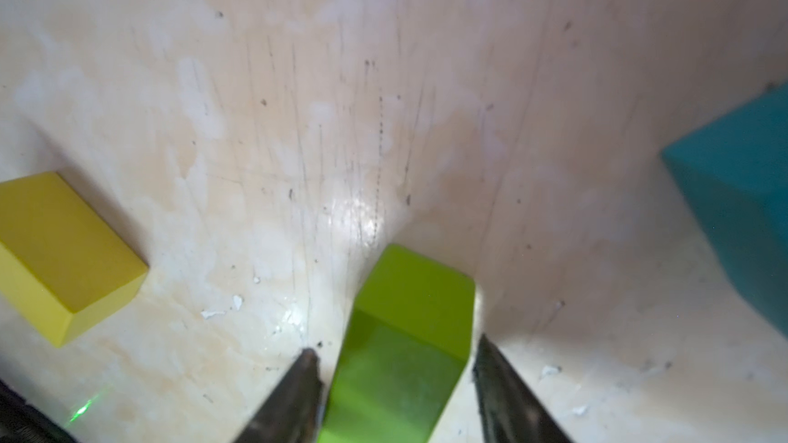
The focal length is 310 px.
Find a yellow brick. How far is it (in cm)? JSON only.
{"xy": [48, 252], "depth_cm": 11.6}
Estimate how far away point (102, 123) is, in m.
0.120
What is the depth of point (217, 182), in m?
0.112
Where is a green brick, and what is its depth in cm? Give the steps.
Location: (406, 349)
Opposite edges: (341, 350), (456, 383)
Apparent size = sqrt((456 - 341)**2 + (383 - 350)**2) = 120 px
Physical size ~ 2.9 cm
Distance from the camera = focal length * physical size / apparent size = 310 * 2.9 / 120 = 7.5 cm
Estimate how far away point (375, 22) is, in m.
0.080
